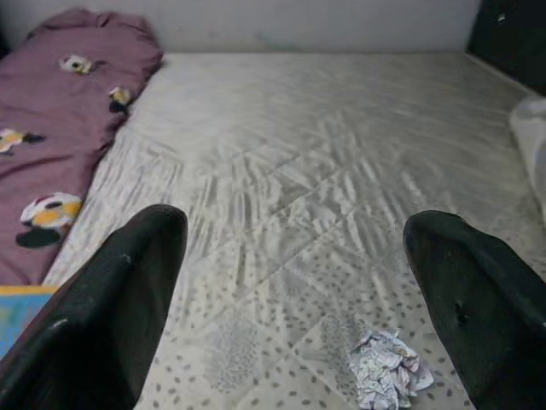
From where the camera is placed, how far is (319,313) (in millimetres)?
457

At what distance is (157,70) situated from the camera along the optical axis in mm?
1193

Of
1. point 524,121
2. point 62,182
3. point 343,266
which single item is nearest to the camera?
point 343,266

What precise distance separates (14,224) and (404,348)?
61.4 centimetres

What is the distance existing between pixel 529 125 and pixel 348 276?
22.10 inches

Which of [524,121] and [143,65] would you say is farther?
[143,65]

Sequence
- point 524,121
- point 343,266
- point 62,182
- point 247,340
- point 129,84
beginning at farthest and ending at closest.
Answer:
point 129,84 → point 524,121 → point 62,182 → point 343,266 → point 247,340

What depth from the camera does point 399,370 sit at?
36.9cm

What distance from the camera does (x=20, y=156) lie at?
0.724m

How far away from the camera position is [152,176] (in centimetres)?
70.6

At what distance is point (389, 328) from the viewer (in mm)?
440

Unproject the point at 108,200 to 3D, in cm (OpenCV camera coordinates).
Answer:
(-31.1, -1.2, 64.8)

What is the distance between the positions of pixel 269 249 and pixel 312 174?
9.07 inches

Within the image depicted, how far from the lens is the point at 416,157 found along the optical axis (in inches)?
30.29

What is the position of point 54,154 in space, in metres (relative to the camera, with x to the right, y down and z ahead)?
(-0.464, -0.111, 0.725)

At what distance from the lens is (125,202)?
2.101 feet

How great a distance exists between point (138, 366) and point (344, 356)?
1.271ft

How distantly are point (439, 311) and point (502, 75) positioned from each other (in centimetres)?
140.6

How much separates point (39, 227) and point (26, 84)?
67.7cm

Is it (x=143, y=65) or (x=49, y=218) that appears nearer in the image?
(x=49, y=218)

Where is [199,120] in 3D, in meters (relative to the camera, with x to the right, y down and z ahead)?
(-0.196, -0.225, 0.900)

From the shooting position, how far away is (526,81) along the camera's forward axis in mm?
1093

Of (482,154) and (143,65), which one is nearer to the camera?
(482,154)
